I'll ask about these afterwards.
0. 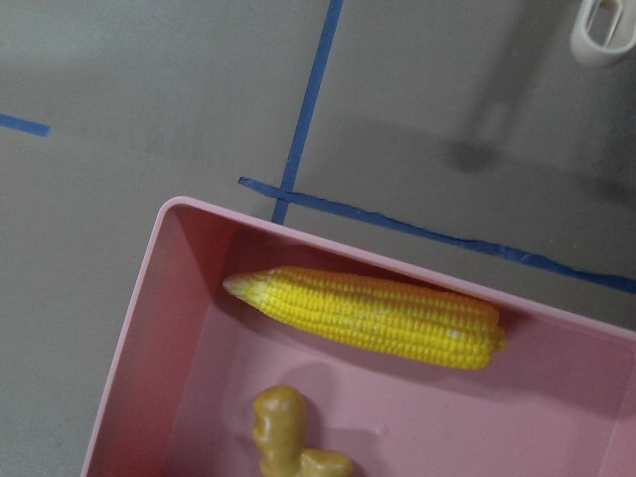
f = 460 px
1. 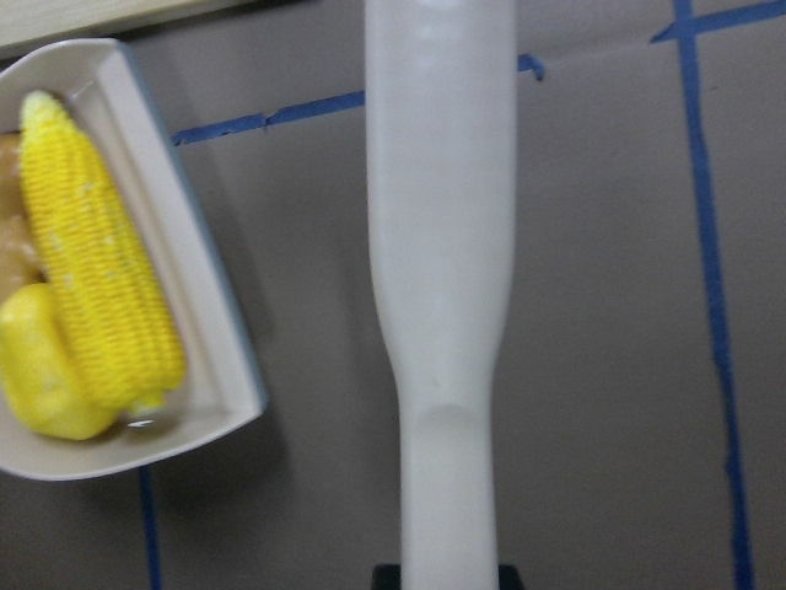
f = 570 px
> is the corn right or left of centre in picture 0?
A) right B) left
A)
